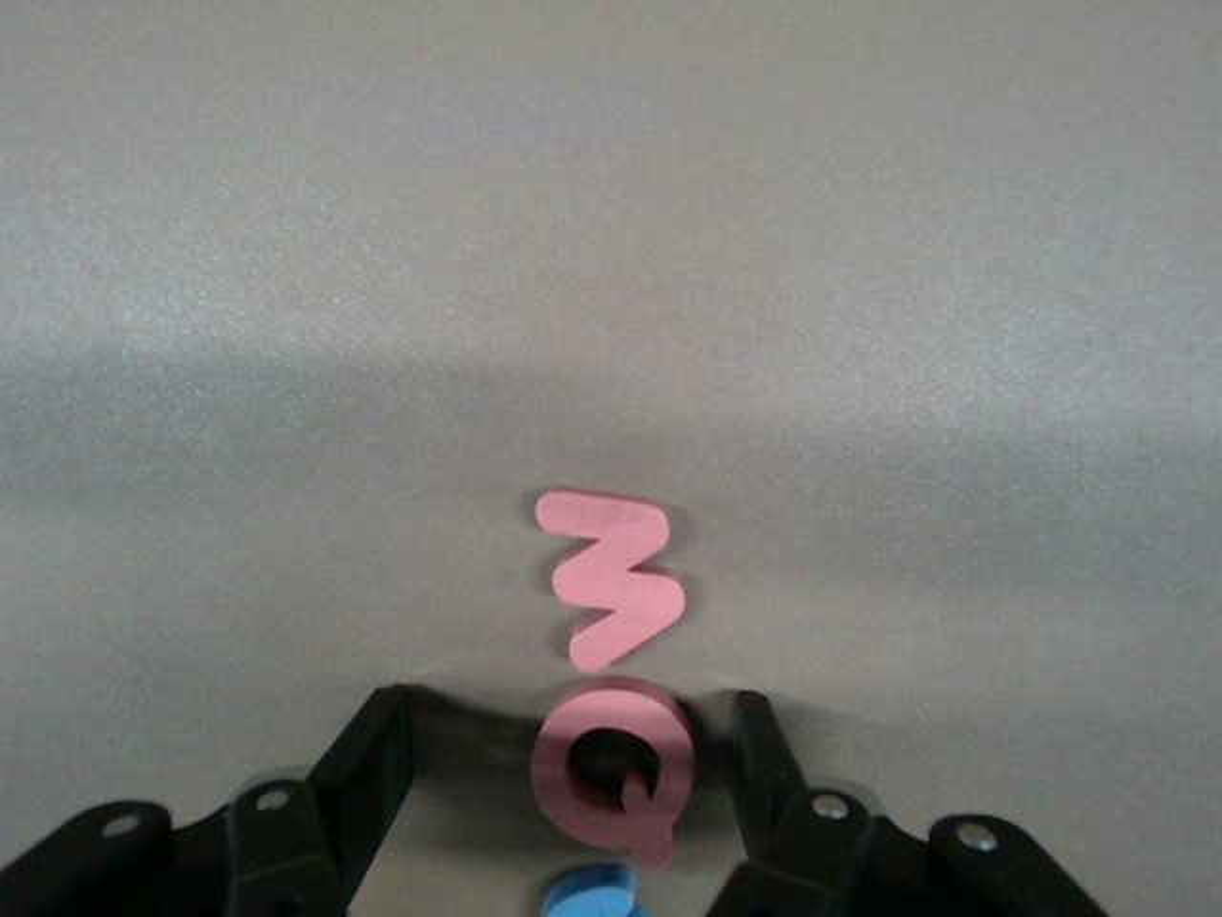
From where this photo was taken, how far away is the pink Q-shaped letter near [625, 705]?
14.2 cm.
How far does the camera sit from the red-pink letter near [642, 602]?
14.2 cm.
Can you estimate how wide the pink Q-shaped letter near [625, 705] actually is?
3.0 cm.
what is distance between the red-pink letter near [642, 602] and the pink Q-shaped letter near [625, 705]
2.0 cm.
